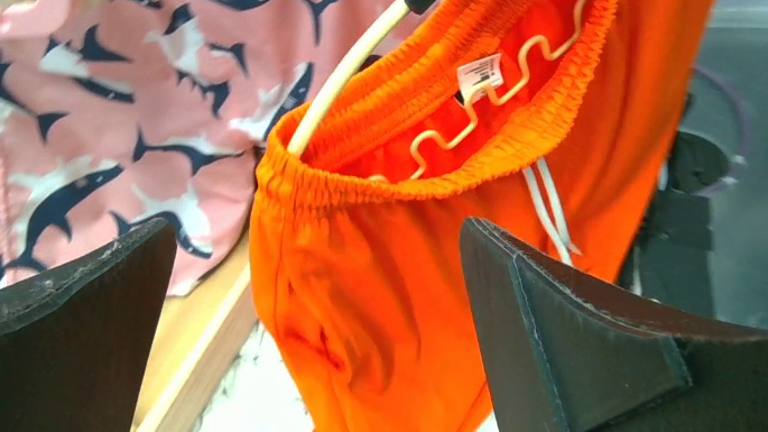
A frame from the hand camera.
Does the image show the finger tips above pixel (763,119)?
No
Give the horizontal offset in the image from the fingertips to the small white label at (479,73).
Right: 9.6 cm
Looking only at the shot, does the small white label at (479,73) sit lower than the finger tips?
No
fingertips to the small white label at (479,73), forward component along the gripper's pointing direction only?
About 16.6 cm
